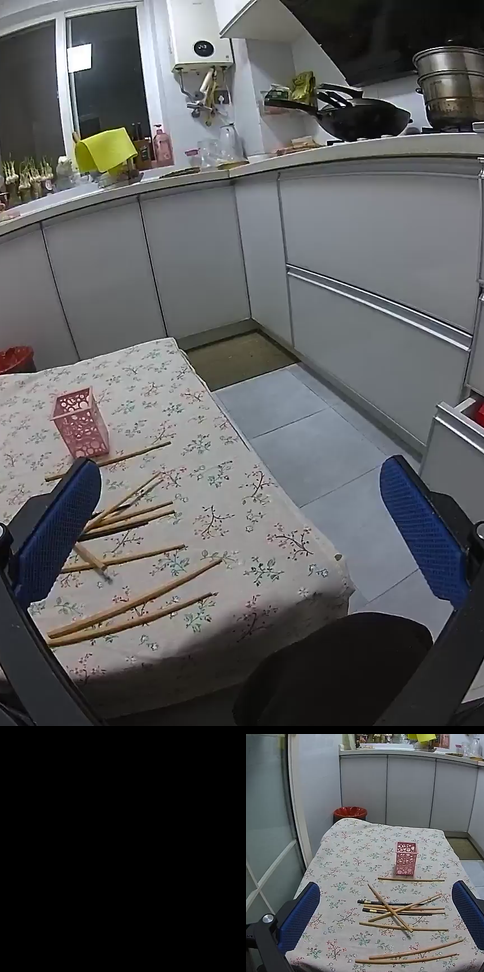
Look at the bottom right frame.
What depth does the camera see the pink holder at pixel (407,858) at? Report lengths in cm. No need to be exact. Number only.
54
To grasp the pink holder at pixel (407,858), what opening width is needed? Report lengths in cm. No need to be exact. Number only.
7
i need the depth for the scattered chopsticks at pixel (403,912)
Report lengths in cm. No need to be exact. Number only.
43
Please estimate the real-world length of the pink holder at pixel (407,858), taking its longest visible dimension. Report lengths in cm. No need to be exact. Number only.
13
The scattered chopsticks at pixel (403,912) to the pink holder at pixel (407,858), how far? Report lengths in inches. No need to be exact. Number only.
7
